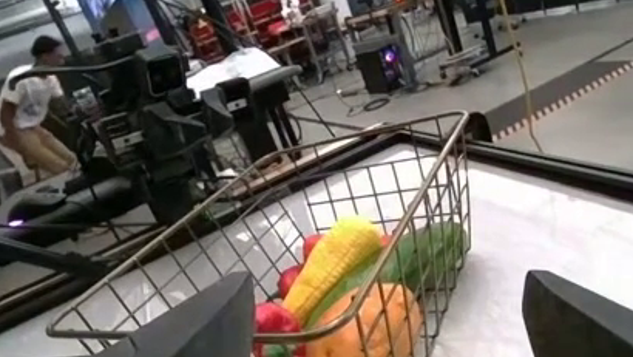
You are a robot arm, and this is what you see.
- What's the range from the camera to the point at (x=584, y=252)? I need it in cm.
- 38.2 cm
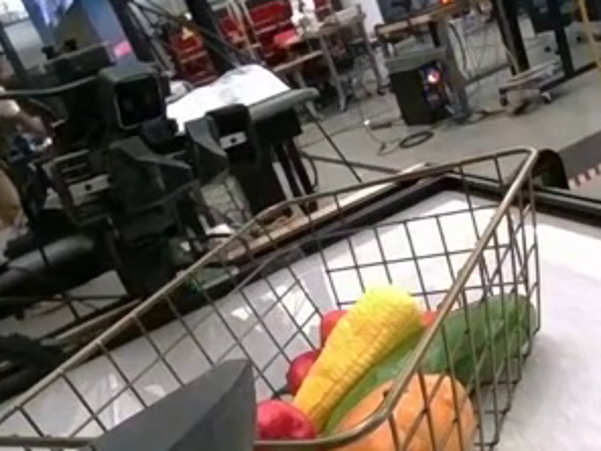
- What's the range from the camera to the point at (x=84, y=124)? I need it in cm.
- 63.8 cm
